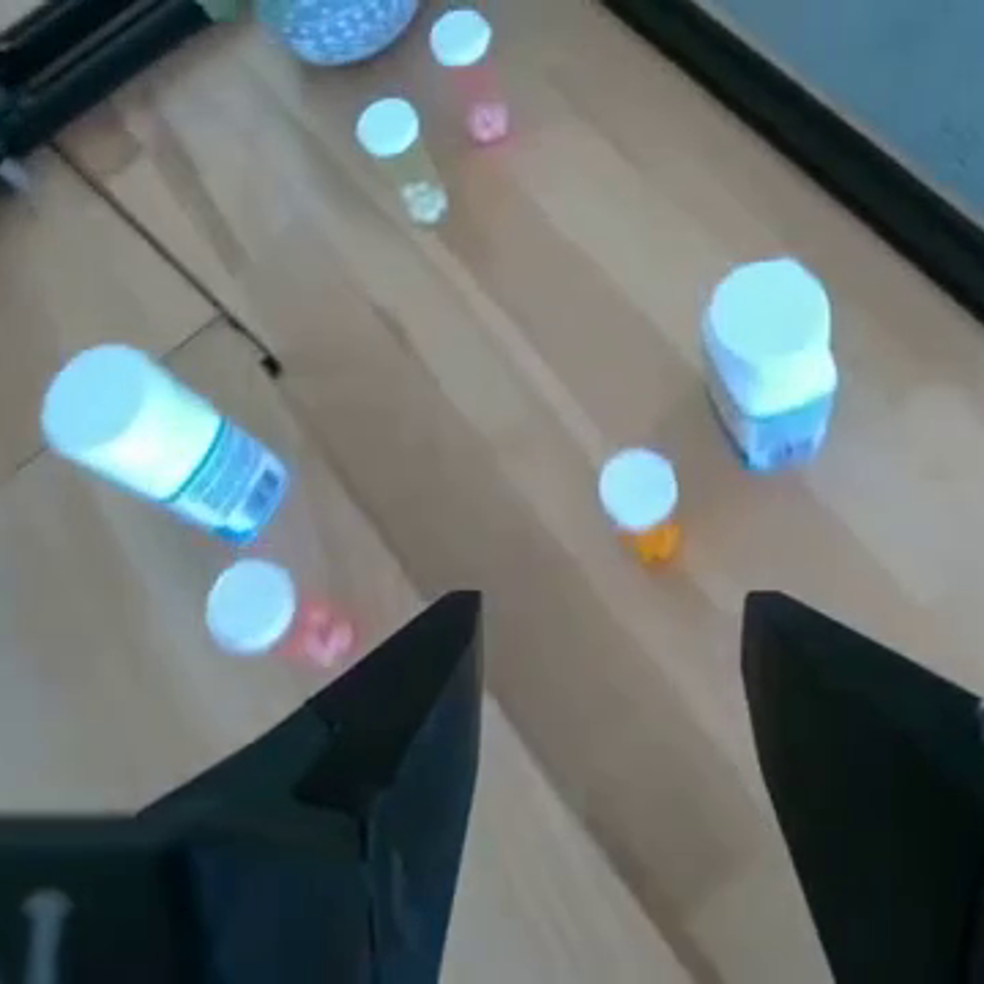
- In top-left-origin pixel coordinates, would checking whether the y of the white cap near (635, 487) exceeds the y of the small pink bottle near (482, 91) return true?
- Yes
- Would sliding the small pink bottle near (482, 91) a little leftward in the image bring it nearer to the small white-capped bottle near (769, 315)?
- No
- After mirroring the image left-to-right, would the small pink bottle near (482, 91) sit to the right or left of the white cap near (635, 487)?
- Right
- Compared with the small white-capped bottle near (769, 315), does the small pink bottle near (482, 91) have more room between it and the photo's top edge?
- No
- Suppose the small white-capped bottle near (769, 315) gets nudged to the left in the picture; would it end up more centred?
- Yes
